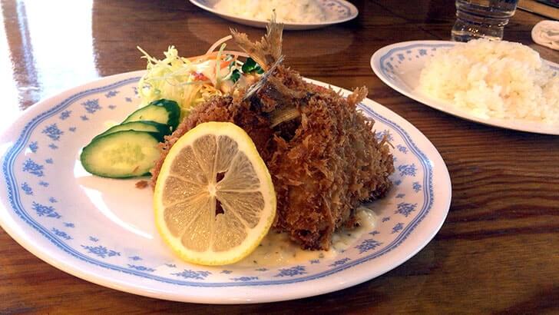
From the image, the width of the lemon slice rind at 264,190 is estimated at 5.9 centimetres.
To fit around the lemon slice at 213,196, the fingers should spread 5.9 centimetres.
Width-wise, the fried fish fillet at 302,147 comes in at 9.5 centimetres.
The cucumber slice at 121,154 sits 40.4 centimetres from the camera.
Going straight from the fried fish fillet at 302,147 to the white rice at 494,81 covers 22.3 centimetres.
